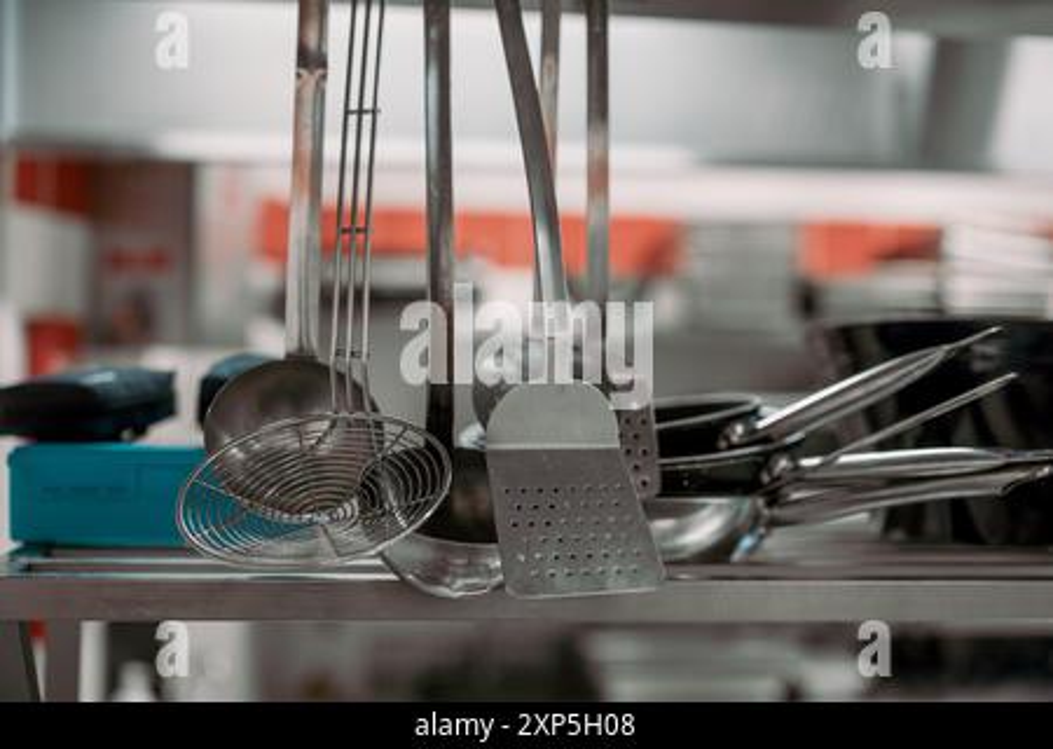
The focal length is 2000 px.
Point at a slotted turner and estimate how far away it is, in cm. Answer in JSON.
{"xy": [565, 497], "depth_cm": 118.4}
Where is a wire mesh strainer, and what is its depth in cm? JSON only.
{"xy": [317, 492], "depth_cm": 120.9}
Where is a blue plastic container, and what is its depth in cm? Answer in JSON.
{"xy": [99, 492], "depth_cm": 133.0}
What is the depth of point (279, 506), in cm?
120.9
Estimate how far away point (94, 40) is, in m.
1.755
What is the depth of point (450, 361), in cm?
122.4
